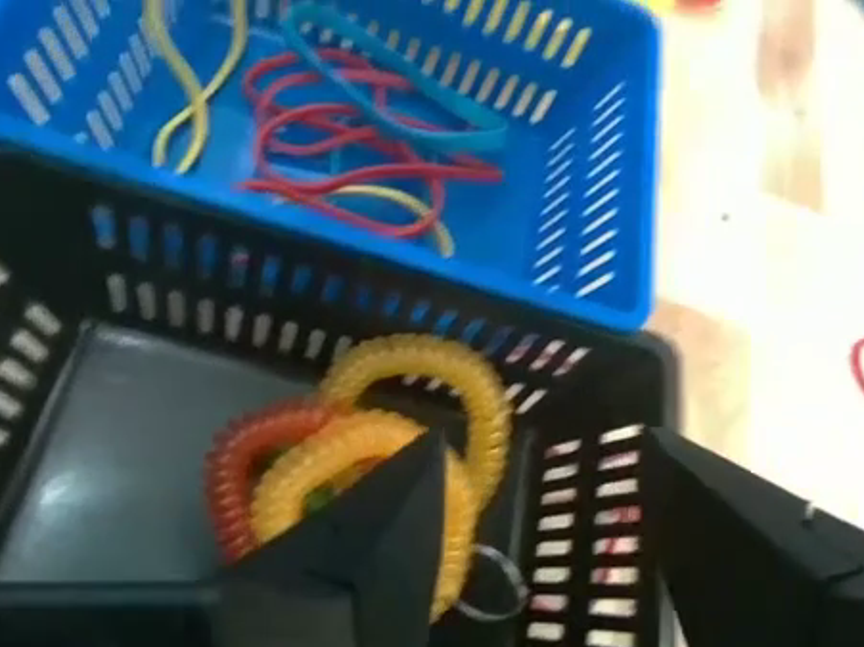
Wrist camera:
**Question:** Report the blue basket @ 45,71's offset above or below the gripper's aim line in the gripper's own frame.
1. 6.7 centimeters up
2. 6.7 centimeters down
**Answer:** 1.

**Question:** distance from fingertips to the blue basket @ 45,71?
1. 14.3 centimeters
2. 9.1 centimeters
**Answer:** 1.

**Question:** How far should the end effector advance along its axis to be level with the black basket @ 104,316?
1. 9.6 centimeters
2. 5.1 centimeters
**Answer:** 2.

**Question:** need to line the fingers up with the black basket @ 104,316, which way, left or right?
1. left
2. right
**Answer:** 1.

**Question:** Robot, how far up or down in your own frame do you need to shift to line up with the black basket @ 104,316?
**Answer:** 1.0 centimeters up

